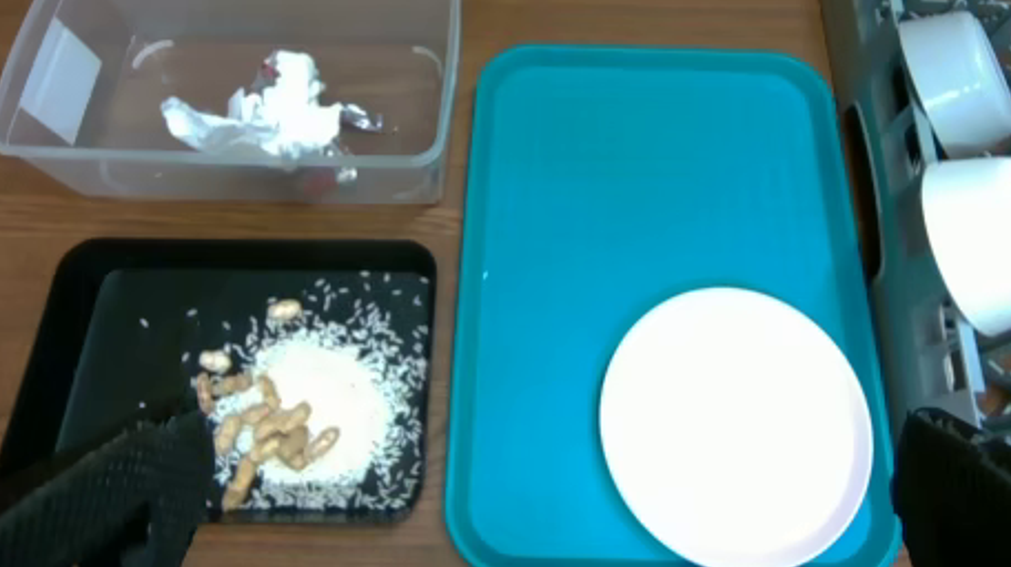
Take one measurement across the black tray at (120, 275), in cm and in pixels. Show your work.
Physical size ≈ 27.1 cm
Edge pixels: (27, 365), (426, 250)
Apparent size = √((426 - 27)² + (365 - 250)²) = 415 px
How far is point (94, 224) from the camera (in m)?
0.558
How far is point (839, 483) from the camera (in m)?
0.483
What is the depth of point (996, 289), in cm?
42.4
